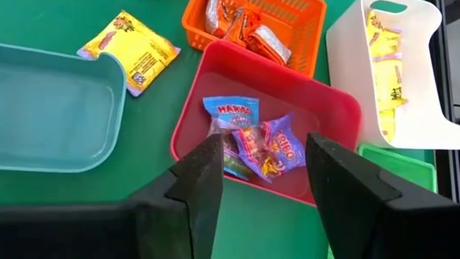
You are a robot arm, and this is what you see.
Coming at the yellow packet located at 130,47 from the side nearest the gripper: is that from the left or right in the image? right
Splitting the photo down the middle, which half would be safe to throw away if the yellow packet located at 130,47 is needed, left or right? right
